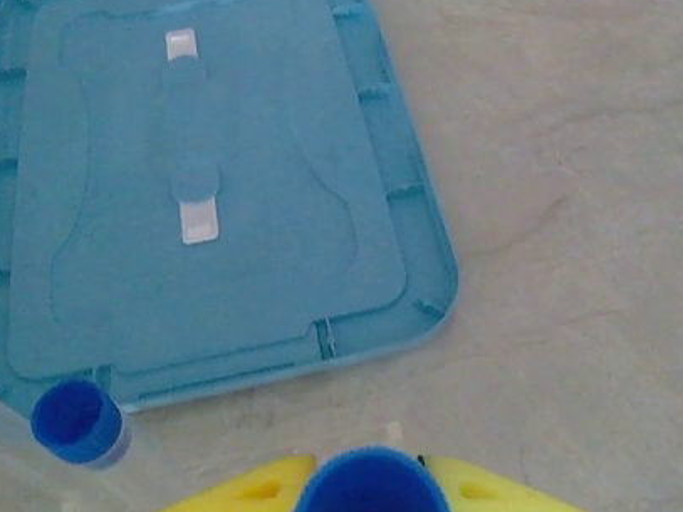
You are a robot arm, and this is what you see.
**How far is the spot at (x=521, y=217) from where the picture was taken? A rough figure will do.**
The depth is 0.35 meters.

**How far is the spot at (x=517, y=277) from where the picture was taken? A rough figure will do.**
The depth is 0.33 meters.

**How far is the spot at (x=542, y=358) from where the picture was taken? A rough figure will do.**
The depth is 0.31 meters.

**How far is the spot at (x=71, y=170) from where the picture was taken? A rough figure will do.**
The depth is 0.37 meters.

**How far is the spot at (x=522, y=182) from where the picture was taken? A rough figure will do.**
The depth is 0.36 meters.

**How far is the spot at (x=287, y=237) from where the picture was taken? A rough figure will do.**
The depth is 0.34 meters.

